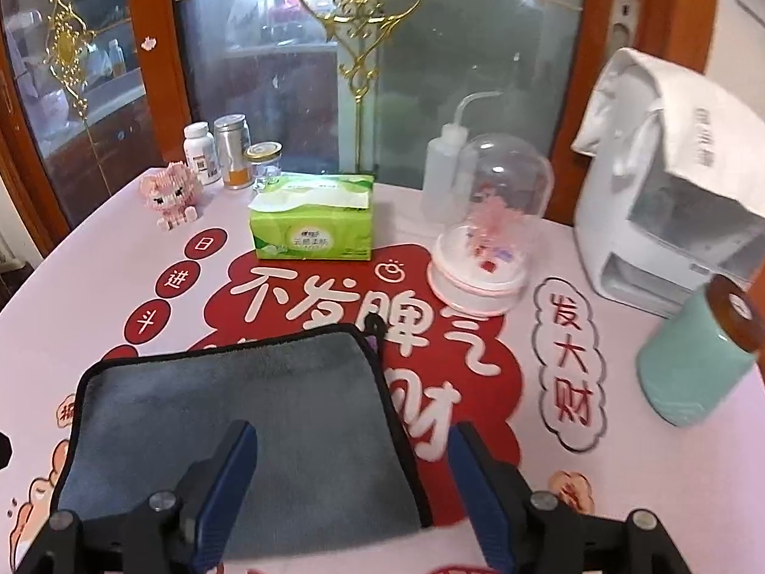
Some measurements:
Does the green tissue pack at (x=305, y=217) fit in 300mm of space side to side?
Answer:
Yes.
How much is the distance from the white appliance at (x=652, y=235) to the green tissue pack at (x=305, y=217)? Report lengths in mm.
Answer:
Somewhere around 376mm.
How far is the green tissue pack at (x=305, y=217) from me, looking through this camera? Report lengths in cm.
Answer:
About 37.5cm from the camera.
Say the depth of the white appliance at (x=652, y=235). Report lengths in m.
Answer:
Depth: 0.287m.
